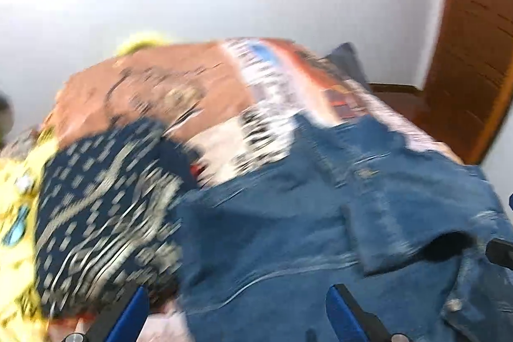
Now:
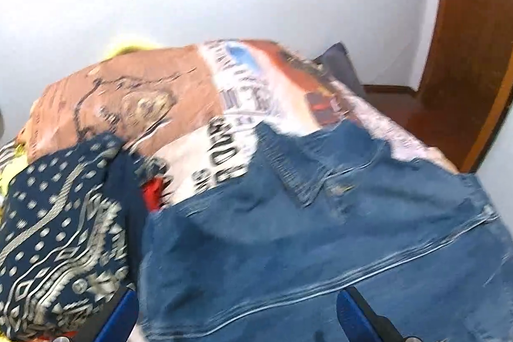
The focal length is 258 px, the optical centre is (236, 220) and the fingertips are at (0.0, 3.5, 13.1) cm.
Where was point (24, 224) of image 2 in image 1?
[70, 200]
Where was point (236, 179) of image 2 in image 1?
[277, 162]
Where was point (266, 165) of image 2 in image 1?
[304, 150]
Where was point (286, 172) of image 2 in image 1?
[320, 157]
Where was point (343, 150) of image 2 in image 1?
[366, 140]
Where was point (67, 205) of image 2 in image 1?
[118, 181]
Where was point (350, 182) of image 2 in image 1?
[375, 167]
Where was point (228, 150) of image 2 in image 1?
[264, 138]
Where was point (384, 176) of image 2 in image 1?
[403, 164]
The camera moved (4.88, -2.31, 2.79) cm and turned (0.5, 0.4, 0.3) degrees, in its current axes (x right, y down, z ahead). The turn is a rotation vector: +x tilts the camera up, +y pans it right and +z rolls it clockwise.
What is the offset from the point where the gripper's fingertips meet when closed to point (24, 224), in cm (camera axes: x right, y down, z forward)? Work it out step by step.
Match in image 1: (70, 200)
Lens distortion: too large to triangulate
Estimated depth ≈ 21.1 cm
Right of the camera ≈ -23.2 cm
Down from the camera ≈ 0.5 cm
Offset = (right, down, depth) − fingertips = (-23.2, 0.5, 21.1) − (0.0, 3.5, 13.1) = (-23.2, -3.0, 8.0) cm
Would the fingertips close on that exact spot? no
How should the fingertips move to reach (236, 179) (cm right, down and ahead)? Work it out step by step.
Match in image 1: (277, 162)
Lens distortion: small
Corrected for the turn = (277, 162) rotated by (-0.5, -0.4, -0.3) degrees = (275, 164)
Shift in x = 275 − 236 = 39 px
Pixels from centre = 275 − 236 = 39 px
Depth = (focal length × move right − pixels from centre × move ahead) ÷ shift = (258 × 4.88 − 39 × 2.79) ÷ 39 = (1259.04 − 108.81) ÷ 39 = 1150.23 ÷ 39 = 29.5 cm
Right of the camera = (x − centre x) × depth ÷ focal length = (236 − 236) × 29.5 ÷ 258 = 0.0 cm
Down from the camera = (y − centre y) × depth ÷ focal length = (179 − 220) × 29.5 ÷ 258 = -4.7 cm
Offset = (right, down, depth) − fingertips = (0.0, -4.7, 29.5) − (0.0, 3.5, 13.1) = (0.0, -8.2, 16.4) cm
Would the fingertips close on that exact spot? no
